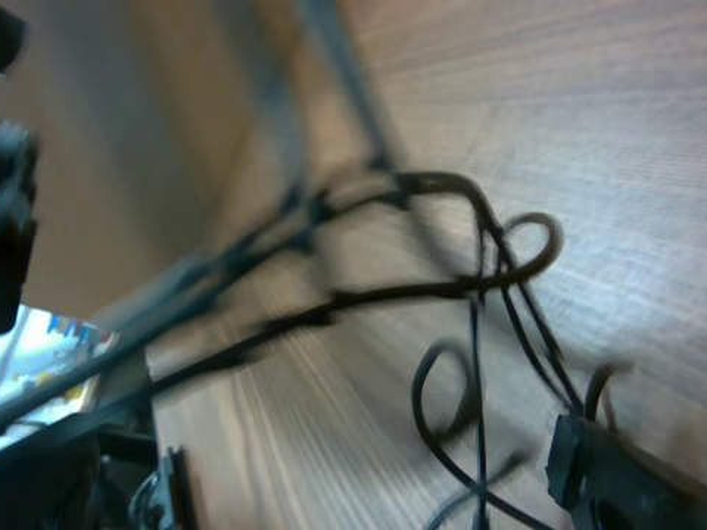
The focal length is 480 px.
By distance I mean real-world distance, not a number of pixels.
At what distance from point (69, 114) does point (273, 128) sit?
33.1 cm

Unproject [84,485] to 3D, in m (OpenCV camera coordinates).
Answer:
(-0.051, 0.042, 0.087)

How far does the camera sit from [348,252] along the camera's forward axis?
418 millimetres

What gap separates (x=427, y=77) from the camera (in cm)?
41.9

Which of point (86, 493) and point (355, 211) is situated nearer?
point (86, 493)

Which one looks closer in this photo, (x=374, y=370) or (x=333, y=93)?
(x=374, y=370)

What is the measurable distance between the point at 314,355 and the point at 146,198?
573 millimetres

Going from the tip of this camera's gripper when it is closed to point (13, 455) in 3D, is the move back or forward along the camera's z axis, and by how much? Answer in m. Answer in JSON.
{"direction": "back", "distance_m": 0.025}

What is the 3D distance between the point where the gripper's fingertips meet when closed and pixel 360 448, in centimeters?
23.8

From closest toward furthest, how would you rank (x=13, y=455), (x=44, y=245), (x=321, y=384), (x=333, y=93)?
(x=13, y=455), (x=321, y=384), (x=333, y=93), (x=44, y=245)

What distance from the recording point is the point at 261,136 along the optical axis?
2.555 feet

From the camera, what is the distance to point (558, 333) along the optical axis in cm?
23.4

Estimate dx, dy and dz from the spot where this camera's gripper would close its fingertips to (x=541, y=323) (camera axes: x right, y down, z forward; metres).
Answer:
(0.098, -0.006, 0.148)

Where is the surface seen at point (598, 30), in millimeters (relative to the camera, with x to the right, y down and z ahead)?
(142, -136, 282)

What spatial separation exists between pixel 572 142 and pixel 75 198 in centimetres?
78.0

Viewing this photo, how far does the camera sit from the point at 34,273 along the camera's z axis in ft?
2.596

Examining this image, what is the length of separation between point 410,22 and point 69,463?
50.4 centimetres

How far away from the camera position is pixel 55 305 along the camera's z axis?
2.700ft

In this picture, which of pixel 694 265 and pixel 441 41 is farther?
pixel 441 41

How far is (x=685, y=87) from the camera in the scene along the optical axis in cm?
22.7

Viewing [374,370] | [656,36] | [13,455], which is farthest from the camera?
[374,370]

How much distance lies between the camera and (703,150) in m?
0.211

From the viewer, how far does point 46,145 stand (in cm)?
73.9

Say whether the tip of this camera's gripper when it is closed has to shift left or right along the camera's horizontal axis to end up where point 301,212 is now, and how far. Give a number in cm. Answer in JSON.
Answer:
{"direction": "left", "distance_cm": 5.5}

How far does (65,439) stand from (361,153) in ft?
1.365

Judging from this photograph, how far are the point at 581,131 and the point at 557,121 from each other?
20 mm

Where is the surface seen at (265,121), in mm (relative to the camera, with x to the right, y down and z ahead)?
(-148, -241, 796)
